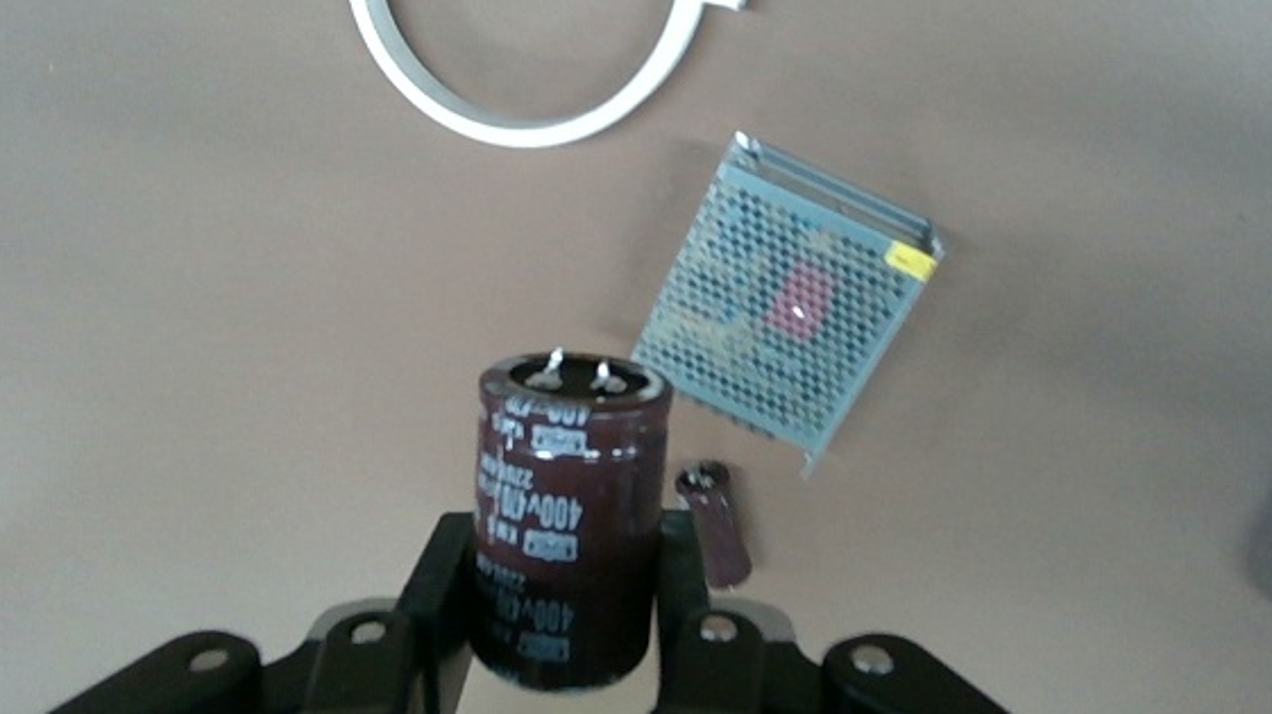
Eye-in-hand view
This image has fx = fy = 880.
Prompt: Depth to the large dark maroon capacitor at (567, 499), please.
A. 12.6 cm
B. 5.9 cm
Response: A.

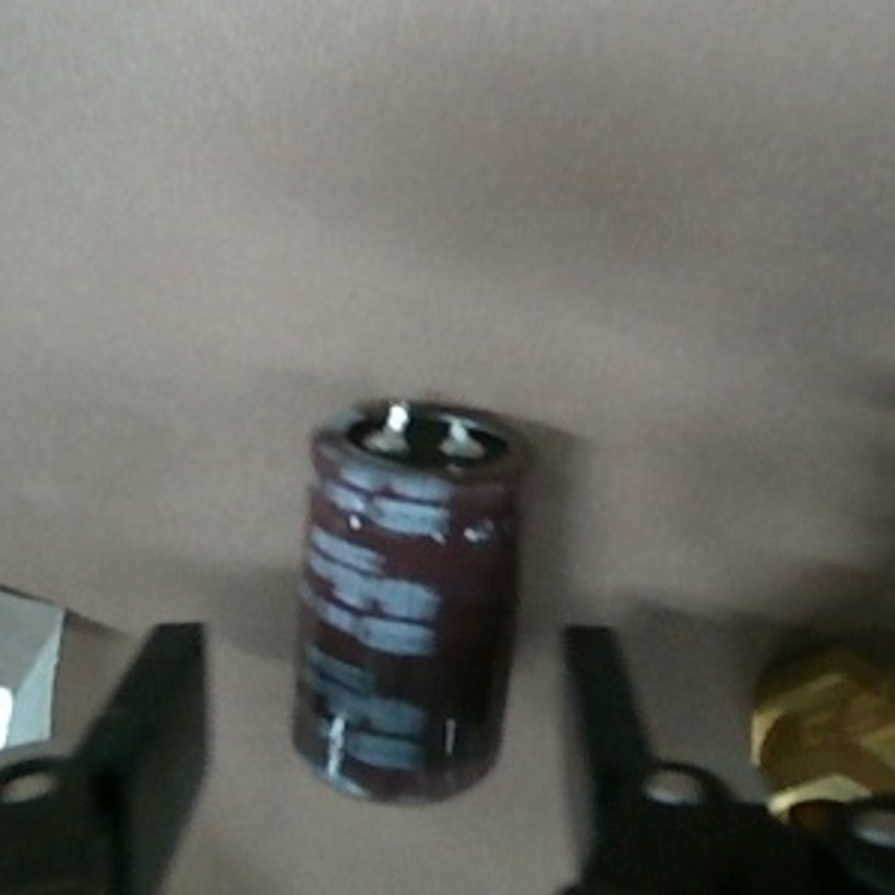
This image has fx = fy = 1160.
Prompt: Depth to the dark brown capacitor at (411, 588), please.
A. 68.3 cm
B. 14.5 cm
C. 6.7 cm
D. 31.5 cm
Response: B.

